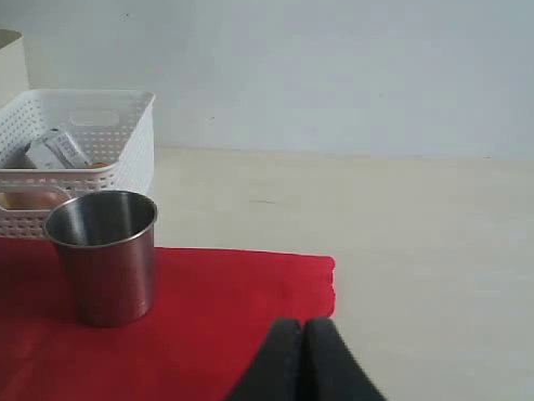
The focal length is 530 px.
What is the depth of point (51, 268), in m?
0.443
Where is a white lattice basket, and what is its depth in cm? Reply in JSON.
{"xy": [109, 121], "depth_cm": 62.9}
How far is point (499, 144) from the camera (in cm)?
67.8
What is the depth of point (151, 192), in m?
0.589
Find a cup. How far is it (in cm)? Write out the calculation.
Position in the image: (100, 232)
Edges: (100, 192), (100, 325)
Size in pixels = 325 - 192 = 133 px
True size ≈ 10.0 cm
Distance from the camera = focal length · true size / size in pixels = 530 · 10.0 / 133 = 39.8 cm
